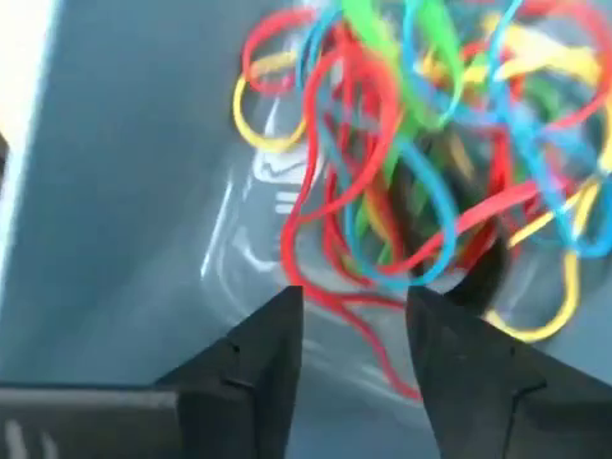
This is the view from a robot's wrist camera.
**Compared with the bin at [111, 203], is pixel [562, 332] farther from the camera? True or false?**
true

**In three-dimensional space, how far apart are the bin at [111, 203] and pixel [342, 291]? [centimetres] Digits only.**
8.1

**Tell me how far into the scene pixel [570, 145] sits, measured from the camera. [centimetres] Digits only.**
12.0

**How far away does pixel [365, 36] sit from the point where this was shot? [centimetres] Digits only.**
11.1

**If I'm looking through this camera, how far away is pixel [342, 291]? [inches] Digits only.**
5.7

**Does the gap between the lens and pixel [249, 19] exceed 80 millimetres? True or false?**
true

